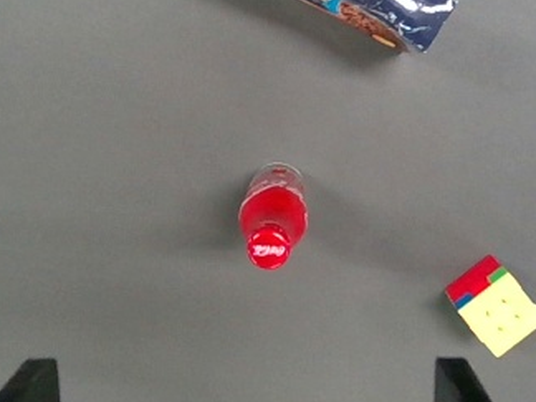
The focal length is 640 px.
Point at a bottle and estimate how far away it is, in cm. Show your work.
Position in the image: (275, 204)
Endpoints: (239, 216), (306, 216)
Apparent size = 306 - 239 = 67 px
True size ≈ 4.9 cm
Distance = focal length * true size / apparent size = 640 * 4.9 / 67 = 46.8 cm
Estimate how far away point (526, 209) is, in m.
0.590
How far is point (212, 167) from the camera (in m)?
0.591
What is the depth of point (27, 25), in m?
0.575
